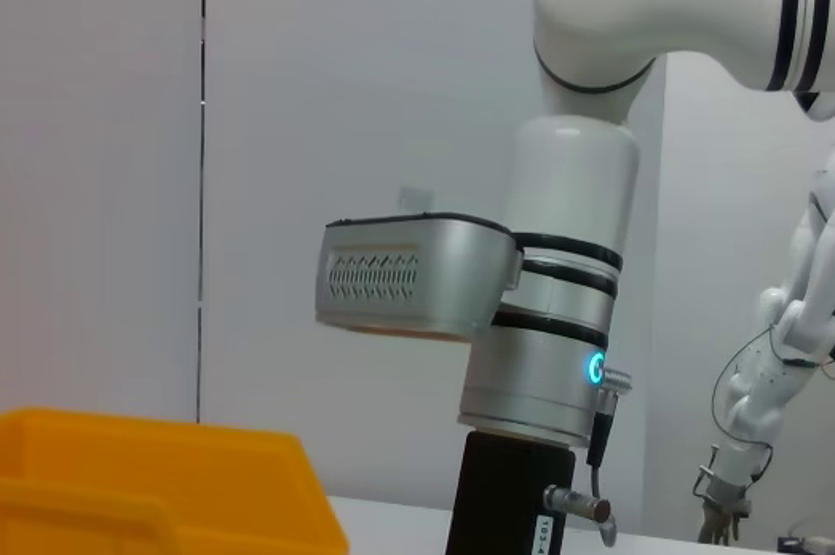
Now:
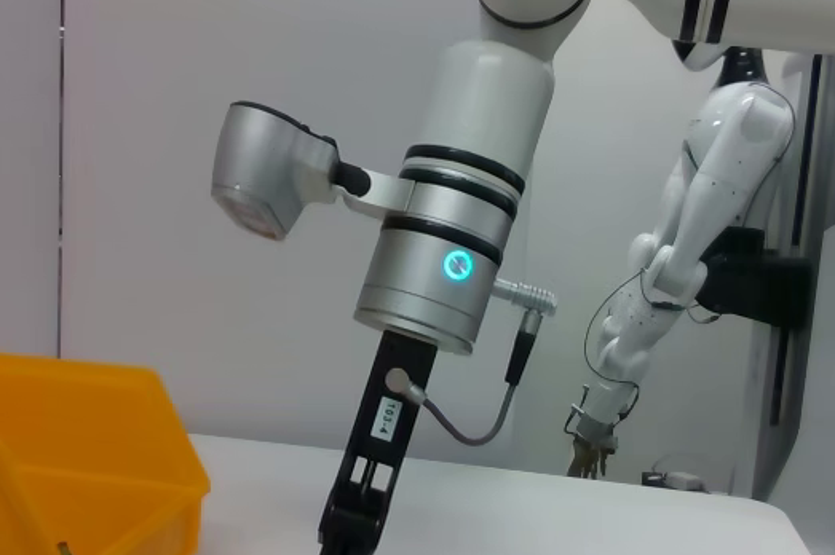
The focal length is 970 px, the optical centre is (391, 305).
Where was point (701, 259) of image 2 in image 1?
[834, 313]
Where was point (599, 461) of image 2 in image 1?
[731, 525]
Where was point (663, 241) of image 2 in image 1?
[792, 296]
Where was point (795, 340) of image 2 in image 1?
out of view
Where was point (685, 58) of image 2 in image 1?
[808, 108]
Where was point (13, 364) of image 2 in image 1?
[167, 430]
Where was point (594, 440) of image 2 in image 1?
[726, 504]
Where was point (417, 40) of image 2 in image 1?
[537, 110]
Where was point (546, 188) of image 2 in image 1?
[666, 244]
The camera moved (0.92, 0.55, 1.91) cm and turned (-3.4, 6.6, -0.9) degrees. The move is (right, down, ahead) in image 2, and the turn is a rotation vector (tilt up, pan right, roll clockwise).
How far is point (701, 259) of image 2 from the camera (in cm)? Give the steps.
In image 1: (834, 313)
Lens distortion: small
With the camera's turn undone = (834, 313) rotated by (3.4, -6.6, 0.9) degrees = (706, 262)
Parallax in x = 706 - 701 = 5 px, too small to triangulate
Depth by eye ≈ 197.0 cm
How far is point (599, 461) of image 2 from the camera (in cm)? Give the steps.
In image 1: (731, 525)
Lens distortion: small
With the camera's turn undone = (731, 525) rotated by (3.4, -6.6, 0.9) degrees = (604, 463)
Parallax in x = 604 - 599 = 5 px, too small to triangulate
Depth by eye ≈ 215.6 cm
